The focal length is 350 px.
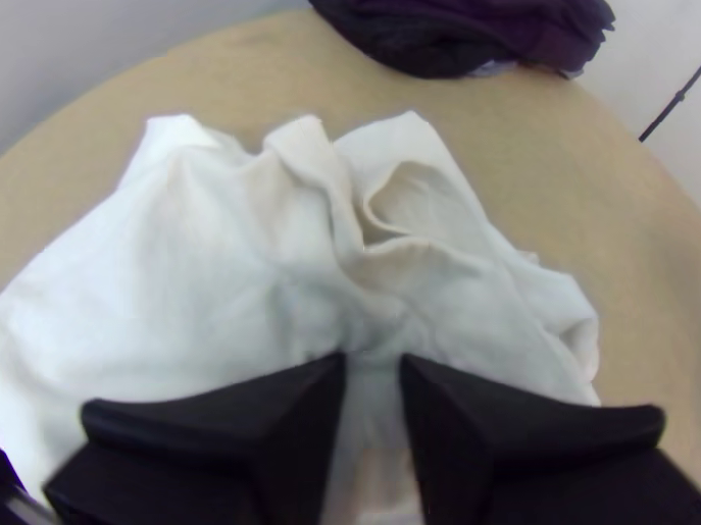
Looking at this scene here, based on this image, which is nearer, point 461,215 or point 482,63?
point 461,215

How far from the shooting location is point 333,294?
0.104 metres

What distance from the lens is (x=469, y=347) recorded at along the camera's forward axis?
10.7cm

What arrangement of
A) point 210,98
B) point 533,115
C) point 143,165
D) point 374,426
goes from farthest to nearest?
point 533,115 → point 210,98 → point 143,165 → point 374,426

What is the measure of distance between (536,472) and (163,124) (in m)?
0.190

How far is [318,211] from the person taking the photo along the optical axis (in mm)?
110

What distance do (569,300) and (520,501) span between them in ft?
0.359

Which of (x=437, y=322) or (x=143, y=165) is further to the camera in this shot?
(x=143, y=165)

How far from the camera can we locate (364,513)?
9.1 centimetres

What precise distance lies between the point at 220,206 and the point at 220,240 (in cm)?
1.2

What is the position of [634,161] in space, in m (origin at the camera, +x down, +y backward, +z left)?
(-0.092, -0.224, -0.245)

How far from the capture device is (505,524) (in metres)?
0.030

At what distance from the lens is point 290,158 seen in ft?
0.372

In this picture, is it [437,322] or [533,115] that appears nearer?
[437,322]

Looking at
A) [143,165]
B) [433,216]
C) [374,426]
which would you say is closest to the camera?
[374,426]

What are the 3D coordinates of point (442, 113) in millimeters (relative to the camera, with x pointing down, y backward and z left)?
(-91, -196, -55)

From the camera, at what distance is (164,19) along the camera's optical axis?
0.290 m

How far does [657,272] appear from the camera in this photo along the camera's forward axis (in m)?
0.172

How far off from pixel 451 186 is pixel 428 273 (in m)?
0.037

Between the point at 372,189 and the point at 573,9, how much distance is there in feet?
0.940

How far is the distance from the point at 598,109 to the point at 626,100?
4.655 ft

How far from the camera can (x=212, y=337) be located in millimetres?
103

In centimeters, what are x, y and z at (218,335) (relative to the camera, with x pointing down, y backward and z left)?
(2.2, -10.2, 4.1)
